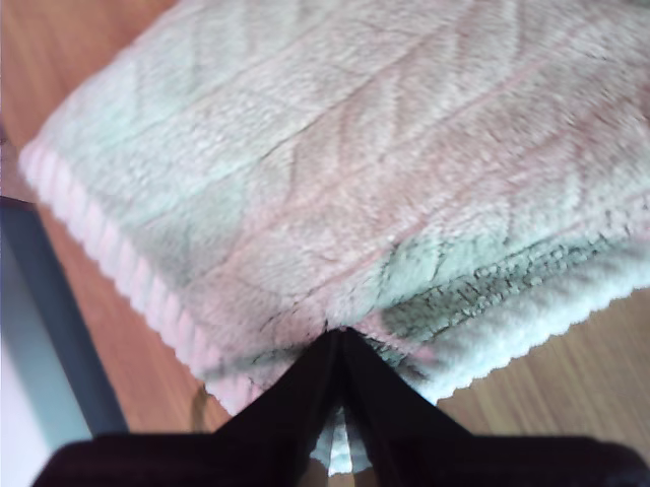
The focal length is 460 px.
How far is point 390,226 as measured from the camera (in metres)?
0.124

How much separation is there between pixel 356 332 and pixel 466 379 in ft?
0.104

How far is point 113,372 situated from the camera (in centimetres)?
14.7

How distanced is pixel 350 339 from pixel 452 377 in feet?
0.094

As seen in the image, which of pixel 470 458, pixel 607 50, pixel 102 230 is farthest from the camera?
pixel 102 230

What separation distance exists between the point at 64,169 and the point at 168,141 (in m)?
0.036

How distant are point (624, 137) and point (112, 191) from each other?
0.142m

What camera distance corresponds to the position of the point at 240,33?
0.134 meters

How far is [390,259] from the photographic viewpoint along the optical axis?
123 mm

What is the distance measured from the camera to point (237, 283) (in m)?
0.133

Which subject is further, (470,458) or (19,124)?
(19,124)

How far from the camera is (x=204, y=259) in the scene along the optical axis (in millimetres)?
135

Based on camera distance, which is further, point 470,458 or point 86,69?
point 86,69

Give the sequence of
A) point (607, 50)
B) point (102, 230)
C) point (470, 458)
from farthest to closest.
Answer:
point (102, 230) → point (607, 50) → point (470, 458)

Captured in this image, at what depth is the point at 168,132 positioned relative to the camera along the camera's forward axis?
0.448ft

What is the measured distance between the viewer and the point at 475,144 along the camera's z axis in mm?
121

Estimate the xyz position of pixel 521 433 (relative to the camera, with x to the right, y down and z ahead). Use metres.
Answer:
(0.052, 0.051, 0.126)

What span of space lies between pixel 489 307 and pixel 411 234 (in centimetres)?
2.7

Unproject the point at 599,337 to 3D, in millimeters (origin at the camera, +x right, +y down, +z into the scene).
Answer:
(71, 24, 123)

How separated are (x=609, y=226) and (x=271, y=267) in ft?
0.291

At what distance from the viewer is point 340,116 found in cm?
12.8

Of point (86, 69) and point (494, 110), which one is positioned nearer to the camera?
point (494, 110)

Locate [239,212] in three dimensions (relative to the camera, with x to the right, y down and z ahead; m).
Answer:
(-0.027, -0.010, 0.133)
